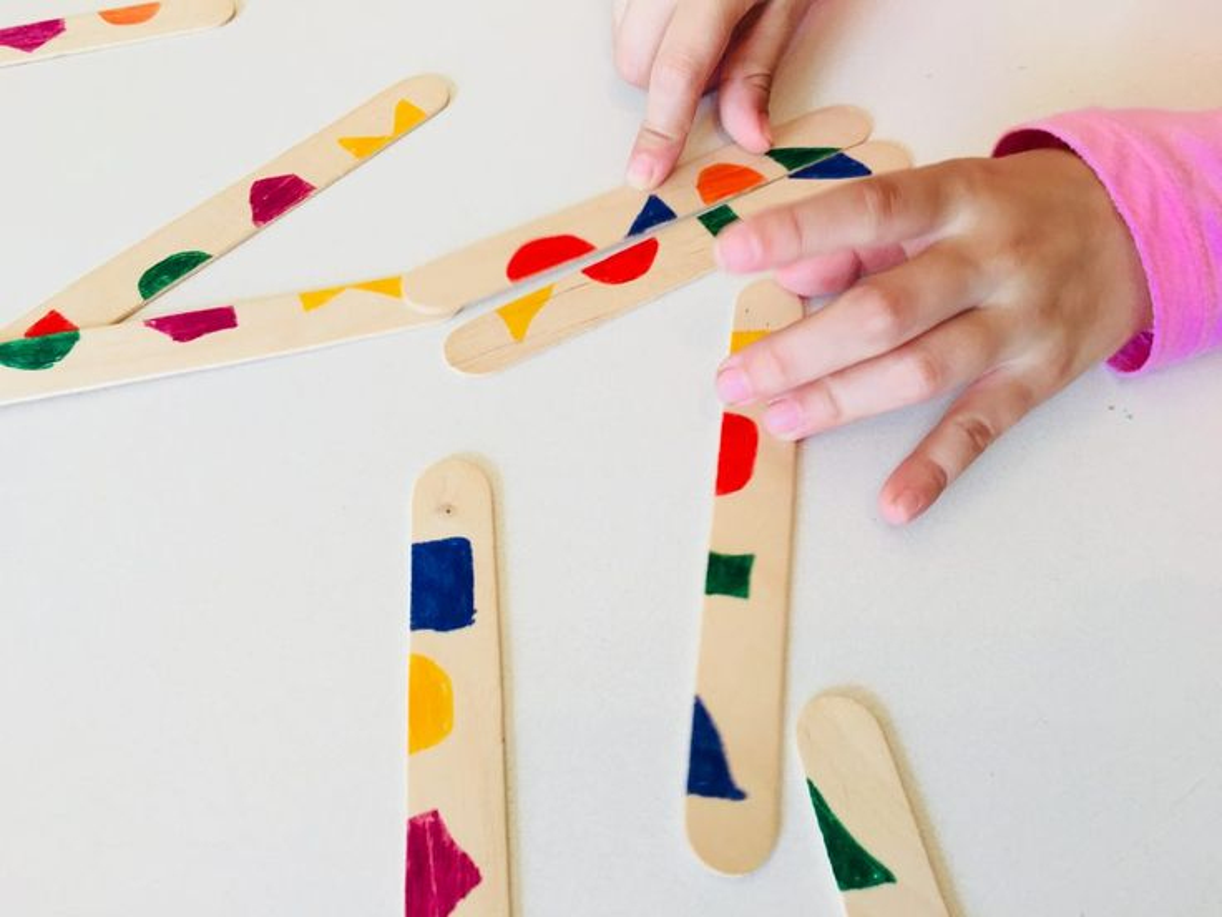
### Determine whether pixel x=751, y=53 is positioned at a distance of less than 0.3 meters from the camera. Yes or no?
no

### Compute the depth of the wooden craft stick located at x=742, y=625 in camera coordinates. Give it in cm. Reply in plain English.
Looking through the camera, the wooden craft stick located at x=742, y=625 is about 37.0 centimeters away.

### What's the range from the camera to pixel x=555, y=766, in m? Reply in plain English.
Pixel x=555, y=766 appears at a camera distance of 0.353 meters.

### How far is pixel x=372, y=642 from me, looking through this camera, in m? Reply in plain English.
Along the camera's viewing axis, pixel x=372, y=642 is 0.367 meters out.

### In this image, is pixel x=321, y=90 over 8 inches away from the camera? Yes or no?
yes

